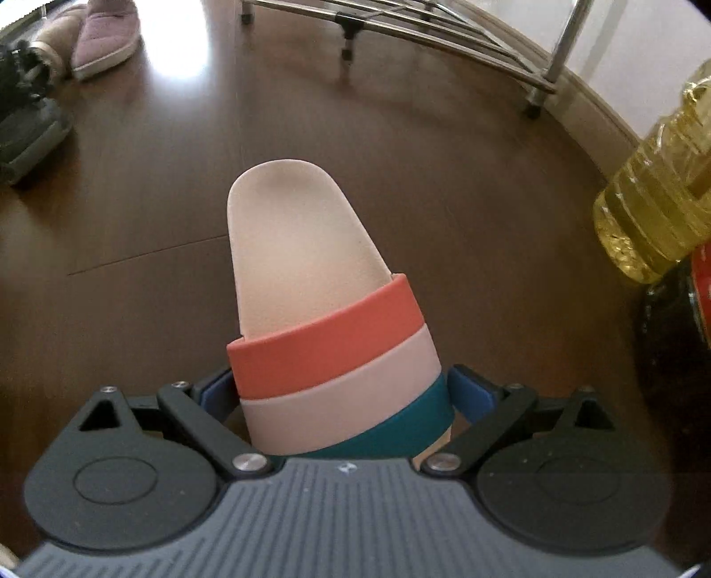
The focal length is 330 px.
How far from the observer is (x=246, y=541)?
0.119ft

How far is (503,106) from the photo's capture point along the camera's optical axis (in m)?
0.362

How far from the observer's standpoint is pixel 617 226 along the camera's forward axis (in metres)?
0.234

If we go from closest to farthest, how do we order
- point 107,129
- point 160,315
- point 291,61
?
point 160,315 → point 107,129 → point 291,61

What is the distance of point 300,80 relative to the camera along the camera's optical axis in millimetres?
334

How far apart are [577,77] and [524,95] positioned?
10.2 centimetres

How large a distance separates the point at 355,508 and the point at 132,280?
221 millimetres

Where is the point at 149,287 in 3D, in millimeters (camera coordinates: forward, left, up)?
(199, 135, 0)

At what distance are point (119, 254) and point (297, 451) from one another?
0.680ft

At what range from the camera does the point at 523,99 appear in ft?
1.264

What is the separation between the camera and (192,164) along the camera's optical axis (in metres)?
0.254

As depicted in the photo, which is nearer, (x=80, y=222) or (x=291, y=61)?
(x=80, y=222)

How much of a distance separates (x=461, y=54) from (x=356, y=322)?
1.290 feet

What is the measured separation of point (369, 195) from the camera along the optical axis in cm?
25.4

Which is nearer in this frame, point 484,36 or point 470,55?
point 470,55

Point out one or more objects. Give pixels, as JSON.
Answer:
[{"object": "striped slide sandal", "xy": [310, 284]}]

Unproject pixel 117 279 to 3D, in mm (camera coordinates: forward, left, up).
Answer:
(198, 166, 6)

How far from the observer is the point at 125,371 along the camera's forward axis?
0.562 feet
